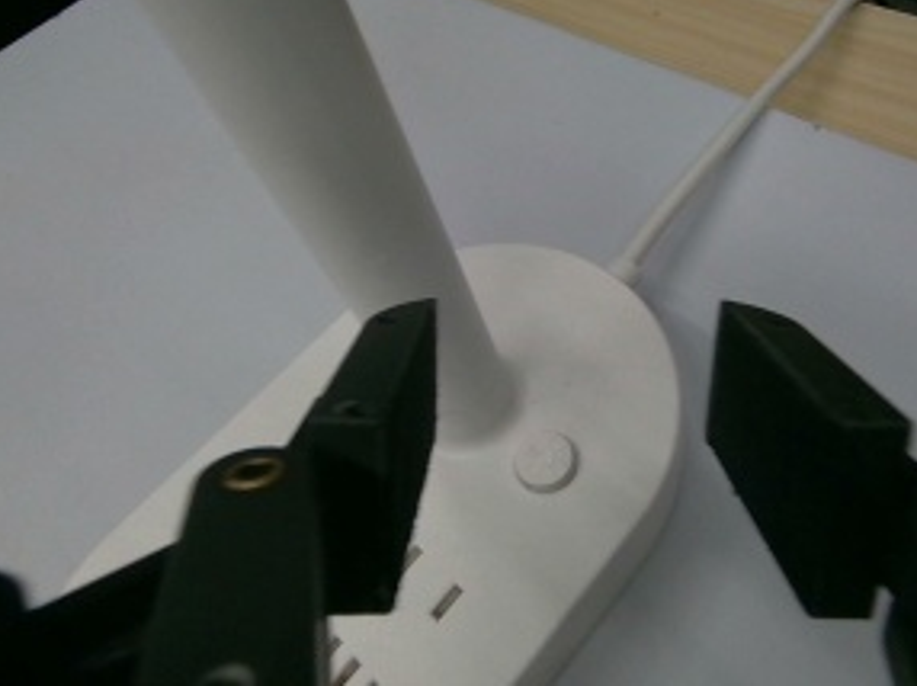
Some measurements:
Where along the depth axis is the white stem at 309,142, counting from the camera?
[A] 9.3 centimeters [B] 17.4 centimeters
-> A
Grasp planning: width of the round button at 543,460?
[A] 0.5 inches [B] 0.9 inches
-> A
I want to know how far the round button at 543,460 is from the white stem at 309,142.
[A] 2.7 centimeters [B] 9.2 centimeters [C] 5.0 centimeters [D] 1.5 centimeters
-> B
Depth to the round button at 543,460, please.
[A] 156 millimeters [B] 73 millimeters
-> A
